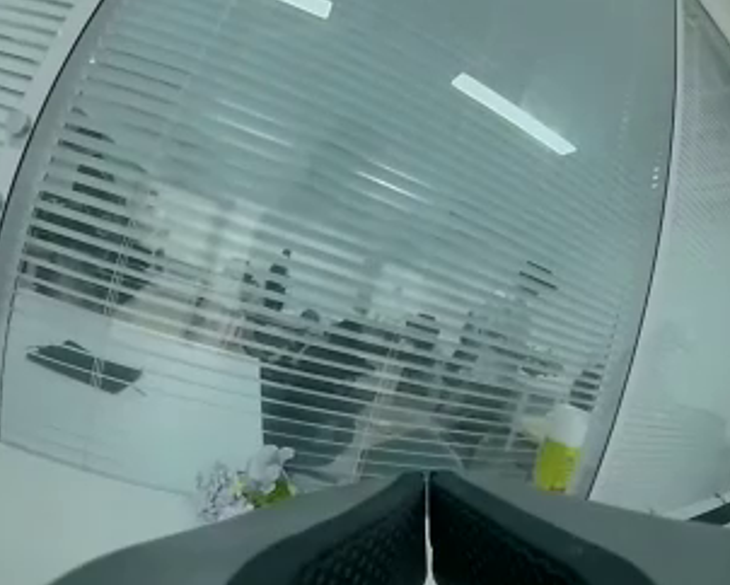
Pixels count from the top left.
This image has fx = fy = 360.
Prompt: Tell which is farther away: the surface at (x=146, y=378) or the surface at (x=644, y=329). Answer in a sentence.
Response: For the surface at (x=146, y=378) versus the surface at (x=644, y=329), the deeper object is the surface at (x=644, y=329).

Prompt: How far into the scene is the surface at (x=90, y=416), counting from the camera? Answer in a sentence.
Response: The range from the camera to the surface at (x=90, y=416) is 0.400 m.

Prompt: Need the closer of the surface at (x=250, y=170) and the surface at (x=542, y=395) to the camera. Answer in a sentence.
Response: In this photo, of the surface at (x=250, y=170) and the surface at (x=542, y=395), the one closer to the camera is the surface at (x=250, y=170).

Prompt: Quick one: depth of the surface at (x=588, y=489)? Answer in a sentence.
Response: The surface at (x=588, y=489) is at a depth of 0.643 m.

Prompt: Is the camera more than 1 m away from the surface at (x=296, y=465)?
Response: no

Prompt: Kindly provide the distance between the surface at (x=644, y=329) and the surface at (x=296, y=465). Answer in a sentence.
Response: The surface at (x=296, y=465) lies at a distance from the surface at (x=644, y=329) of about 0.742 m.

